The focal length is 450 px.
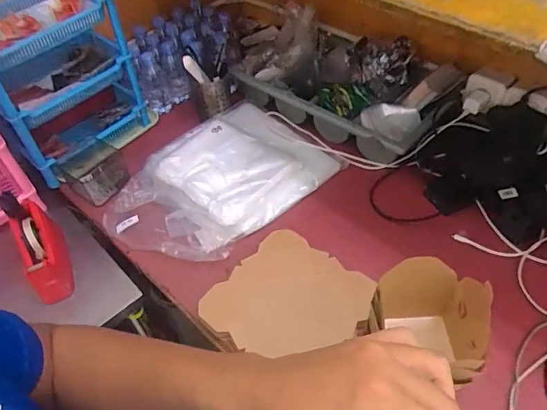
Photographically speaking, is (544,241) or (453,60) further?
(453,60)

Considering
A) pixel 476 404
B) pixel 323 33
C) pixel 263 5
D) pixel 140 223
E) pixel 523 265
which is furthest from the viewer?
pixel 263 5

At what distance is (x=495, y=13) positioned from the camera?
607 millimetres

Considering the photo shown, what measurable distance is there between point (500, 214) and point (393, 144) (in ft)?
0.82

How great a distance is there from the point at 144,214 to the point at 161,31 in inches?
23.00

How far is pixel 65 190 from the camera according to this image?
0.99m

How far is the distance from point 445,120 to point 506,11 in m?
0.42

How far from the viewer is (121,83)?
1.12 metres

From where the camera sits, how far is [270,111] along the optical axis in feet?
3.79

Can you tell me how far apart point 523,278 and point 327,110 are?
0.52m

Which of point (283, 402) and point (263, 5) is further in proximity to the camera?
point (263, 5)

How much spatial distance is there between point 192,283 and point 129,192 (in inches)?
10.08

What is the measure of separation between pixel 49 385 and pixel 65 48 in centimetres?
83.7

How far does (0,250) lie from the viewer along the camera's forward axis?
1006 millimetres

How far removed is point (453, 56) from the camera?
3.567ft

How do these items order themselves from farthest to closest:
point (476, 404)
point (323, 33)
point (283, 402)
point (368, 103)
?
point (323, 33) > point (368, 103) > point (476, 404) > point (283, 402)

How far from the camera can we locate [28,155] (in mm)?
952

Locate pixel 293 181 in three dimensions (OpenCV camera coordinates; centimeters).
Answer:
(4.1, -4.9, 96.8)

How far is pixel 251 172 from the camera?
0.98 meters

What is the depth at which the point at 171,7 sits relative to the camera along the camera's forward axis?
1.24 metres

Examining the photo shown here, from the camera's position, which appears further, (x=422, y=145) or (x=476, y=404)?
(x=422, y=145)

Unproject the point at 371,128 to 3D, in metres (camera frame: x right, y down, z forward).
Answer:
(0.215, -0.170, 1.020)

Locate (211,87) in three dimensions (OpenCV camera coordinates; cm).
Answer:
(-14.9, -28.1, 107.4)
